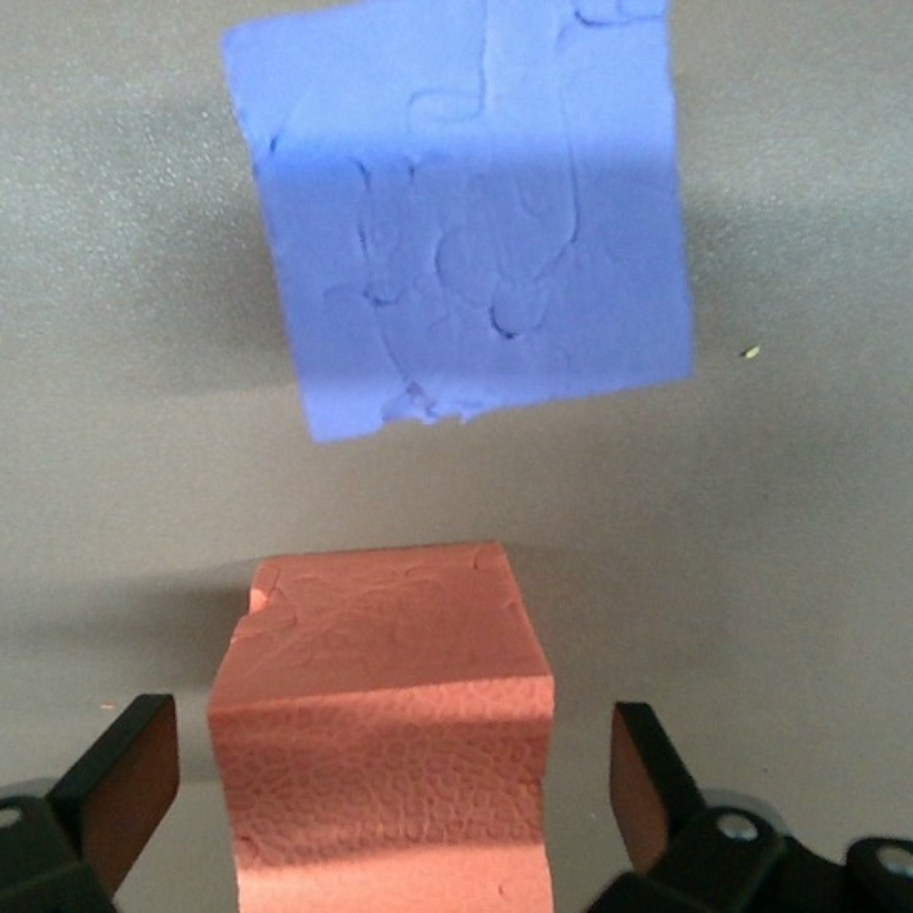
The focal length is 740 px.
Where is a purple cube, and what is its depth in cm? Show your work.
Position in the image: (470, 219)
Opposite edges: (267, 235), (678, 166)
Span in the image = √((678 - 267)² + (235 - 166)²) = 417 px
Physical span ≈ 6.1 cm
Depth = focal length · physical span / span in the image = 740 · 6.1 / 417 = 10.8 cm
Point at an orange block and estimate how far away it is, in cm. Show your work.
Position in the image: (381, 735)
Opposite edges: (210, 727), (552, 727)
Span in the image = 552 - 210 = 342 px
Physical span ≈ 5.9 cm
Depth = focal length · physical span / span in the image = 740 · 5.9 / 342 = 12.8 cm
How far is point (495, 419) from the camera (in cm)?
17.6
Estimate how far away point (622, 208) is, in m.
0.11
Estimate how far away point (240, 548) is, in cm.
17.9
